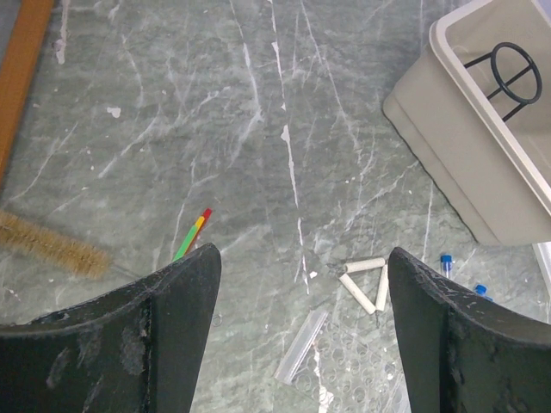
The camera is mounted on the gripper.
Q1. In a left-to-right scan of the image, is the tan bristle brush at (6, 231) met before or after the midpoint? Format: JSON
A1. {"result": "before"}

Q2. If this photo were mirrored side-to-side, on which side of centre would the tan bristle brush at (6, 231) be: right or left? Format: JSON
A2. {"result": "right"}

